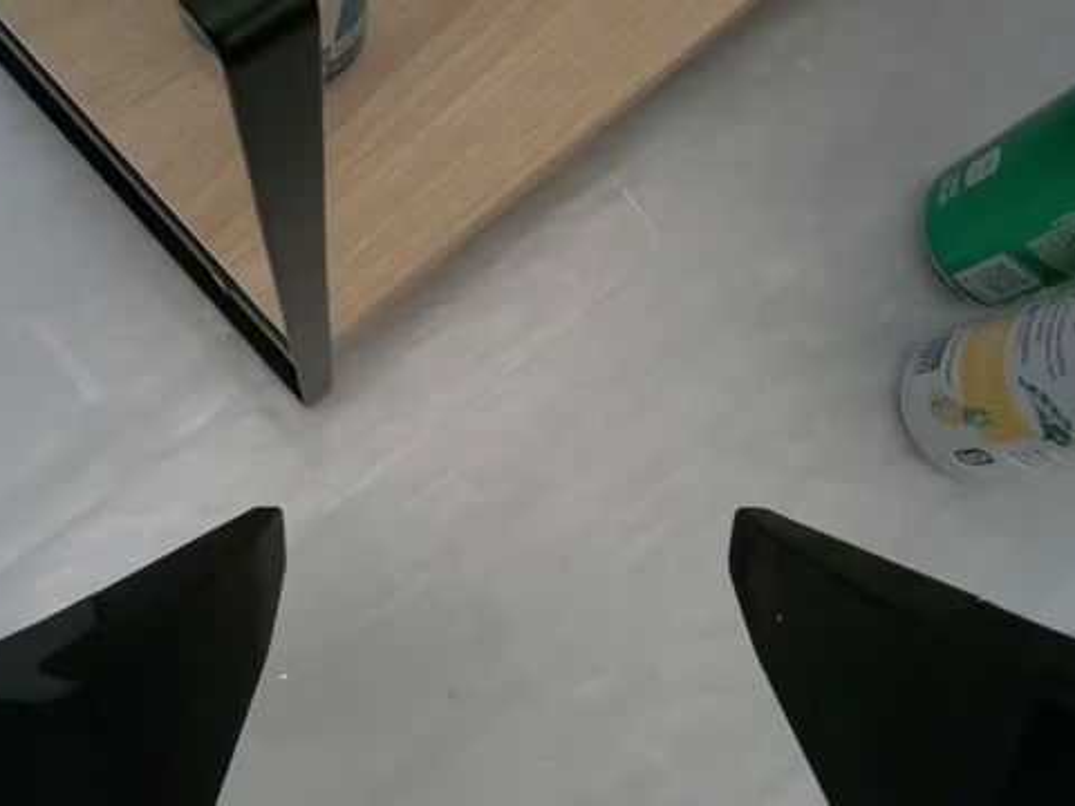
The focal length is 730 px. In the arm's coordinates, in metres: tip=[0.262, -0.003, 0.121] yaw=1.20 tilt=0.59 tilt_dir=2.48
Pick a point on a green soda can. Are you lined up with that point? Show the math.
Green soda can: pixel (1035, 222)
Spot straight below the gripper: (394, 553)
Gap right in the image ≈ 0.204 m
Gap up in the image ≈ 0.106 m
Image right, in the arm's axes = (cos(yaw), sin(yaw)) = (cos(1.20), sin(1.20)) = (0.362, 0.932)
Image up, in the arm's axes = (-sin(yaw), cos(yaw)) = (-0.932, 0.362)
Move = gap right × image right + gap up × image up = 0.204 × (0.362, 0.932) + 0.106 × (-0.932, 0.362) = (-0.025, 0.228) m
Goal = tip + move = (0.262, -0.003) + (-0.025, 0.228) = (0.237, 0.225) m
Distance to move = √((-0.025)² + 0.228²) = 0.229 m
Lined up (within 0.02 m)? 0.229 ≥ 0.02, so no
